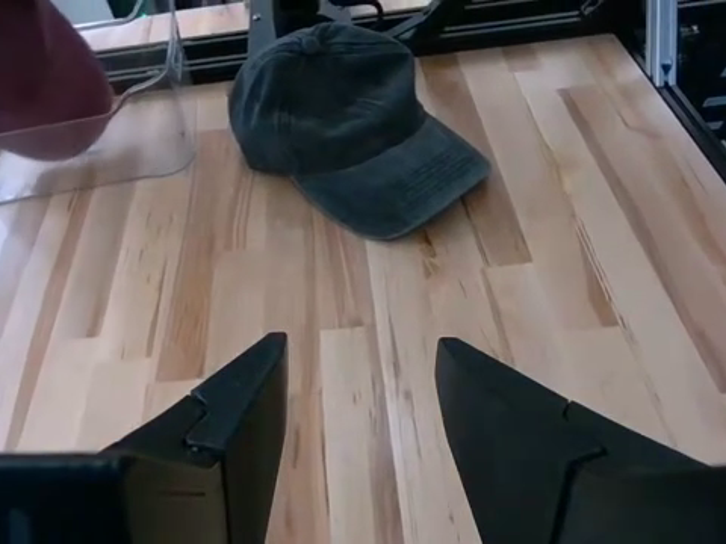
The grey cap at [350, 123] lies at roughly 43.4 cm from the camera.
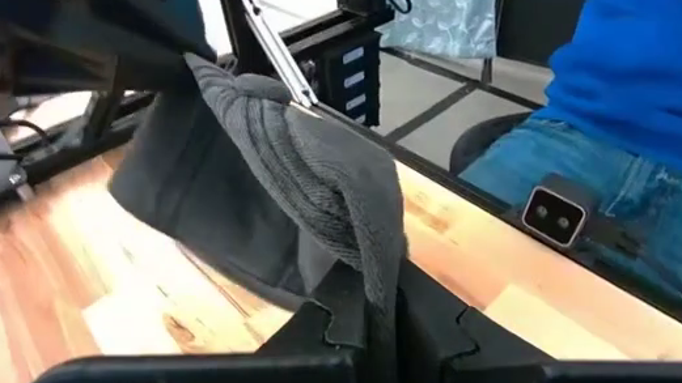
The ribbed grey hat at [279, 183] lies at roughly 10.2 cm from the camera.
